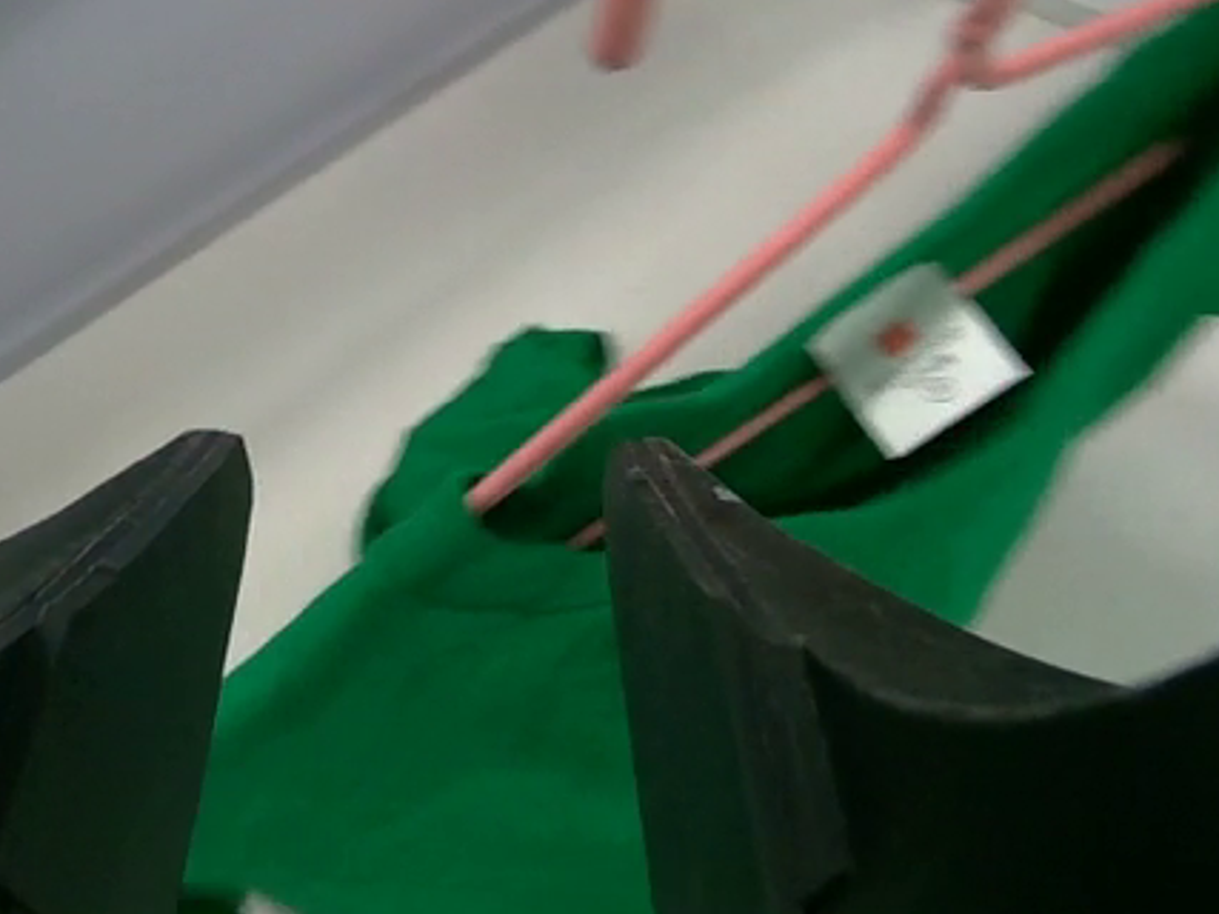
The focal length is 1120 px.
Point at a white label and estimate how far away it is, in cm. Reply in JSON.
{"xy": [914, 355], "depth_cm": 23.1}
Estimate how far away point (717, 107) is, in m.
0.684
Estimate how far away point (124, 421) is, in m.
0.628
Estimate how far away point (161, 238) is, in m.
0.712
